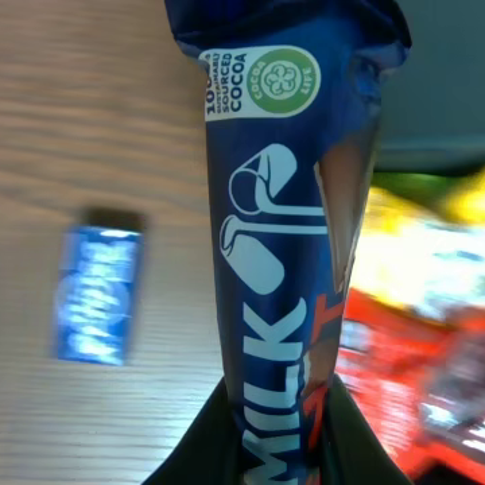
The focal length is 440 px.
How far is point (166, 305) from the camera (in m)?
0.271
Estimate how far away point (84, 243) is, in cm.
24.2
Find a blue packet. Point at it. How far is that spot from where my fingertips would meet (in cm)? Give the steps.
Where the fingertips would meet: pixel (271, 397), depth ≈ 9.5 cm
Blue packet: pixel (101, 249), depth ≈ 24.3 cm
Forward = object depth - fingertip depth = 24.3 - 9.5 = 14.8 cm
Right of the fingertips ≈ -9.6 cm
Down from the fingertips ≈ -3.0 cm
Total distance = √(forward² + right² + down²) = √(14.8² + (-9.6)² + (-3.0)²) = 17.9 cm
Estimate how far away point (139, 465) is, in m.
0.271
